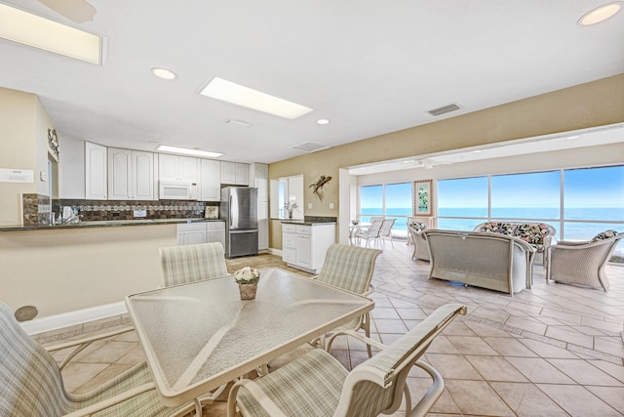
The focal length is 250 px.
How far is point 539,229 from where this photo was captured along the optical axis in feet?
16.1

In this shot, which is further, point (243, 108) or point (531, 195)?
point (531, 195)

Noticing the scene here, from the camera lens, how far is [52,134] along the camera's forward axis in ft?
11.1

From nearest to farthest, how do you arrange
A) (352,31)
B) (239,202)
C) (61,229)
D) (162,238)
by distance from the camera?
1. (352,31)
2. (61,229)
3. (162,238)
4. (239,202)

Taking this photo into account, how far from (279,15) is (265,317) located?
1736 millimetres

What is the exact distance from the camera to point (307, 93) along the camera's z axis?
2.52 metres

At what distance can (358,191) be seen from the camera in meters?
10.1

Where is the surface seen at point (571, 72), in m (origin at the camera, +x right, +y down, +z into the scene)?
(2.26, -1.18, 2.16)

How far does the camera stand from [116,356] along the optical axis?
2002 millimetres

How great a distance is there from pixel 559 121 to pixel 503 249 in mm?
1607

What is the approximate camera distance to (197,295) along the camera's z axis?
5.08ft

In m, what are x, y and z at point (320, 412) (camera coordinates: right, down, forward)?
(0.03, 0.80, 0.97)

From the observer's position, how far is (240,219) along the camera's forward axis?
5.82m

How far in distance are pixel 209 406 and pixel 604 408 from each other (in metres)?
2.37

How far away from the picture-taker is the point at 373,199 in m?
9.74

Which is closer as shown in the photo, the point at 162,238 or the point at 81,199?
the point at 162,238

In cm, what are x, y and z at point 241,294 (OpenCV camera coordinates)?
(-42, 51, 149)

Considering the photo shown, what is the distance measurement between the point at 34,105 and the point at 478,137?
4904 millimetres

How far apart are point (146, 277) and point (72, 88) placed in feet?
6.81

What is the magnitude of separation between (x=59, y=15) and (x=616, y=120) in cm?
433

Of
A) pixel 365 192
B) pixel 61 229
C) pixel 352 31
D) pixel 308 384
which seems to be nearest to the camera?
pixel 308 384

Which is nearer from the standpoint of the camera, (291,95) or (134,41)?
(134,41)

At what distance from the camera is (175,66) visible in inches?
80.4
